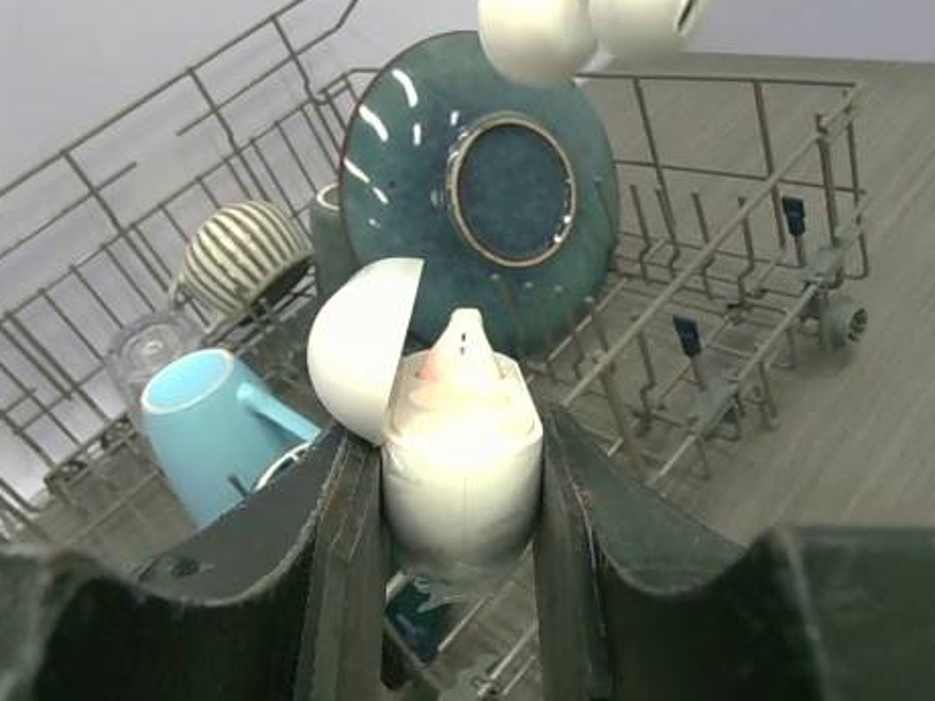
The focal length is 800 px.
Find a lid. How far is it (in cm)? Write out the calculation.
Location: (362, 324)
Edge pixels: (312, 330), (401, 352)
Span in the image = sqrt((401 - 312)^2 + (352 - 330)^2) = 92 px
Actual span ≈ 1.4 cm
Distance from the camera = focal length * actual span / span in the image = 800 * 1.4 / 92 = 12.2 cm
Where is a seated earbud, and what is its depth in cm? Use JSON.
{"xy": [533, 19], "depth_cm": 9.5}
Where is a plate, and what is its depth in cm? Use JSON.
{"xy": [480, 173], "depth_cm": 47.8}
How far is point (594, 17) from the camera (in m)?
0.09
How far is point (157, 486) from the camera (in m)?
0.59
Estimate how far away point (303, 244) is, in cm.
65.8
